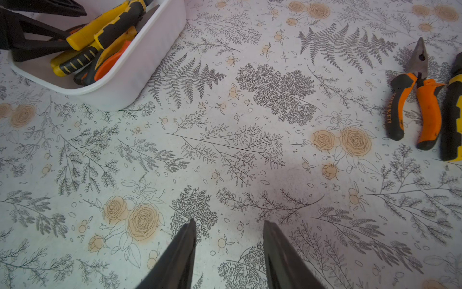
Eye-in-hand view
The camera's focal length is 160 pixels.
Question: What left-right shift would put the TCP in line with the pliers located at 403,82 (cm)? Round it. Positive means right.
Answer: +24

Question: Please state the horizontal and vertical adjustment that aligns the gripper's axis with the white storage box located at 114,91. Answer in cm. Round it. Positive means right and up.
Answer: (-14, +5)

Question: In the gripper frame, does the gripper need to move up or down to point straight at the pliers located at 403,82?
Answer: up

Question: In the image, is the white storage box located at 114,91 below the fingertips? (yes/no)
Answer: no

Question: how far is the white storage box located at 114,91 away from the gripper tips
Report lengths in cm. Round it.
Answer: 21

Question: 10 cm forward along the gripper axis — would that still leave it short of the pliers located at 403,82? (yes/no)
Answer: yes

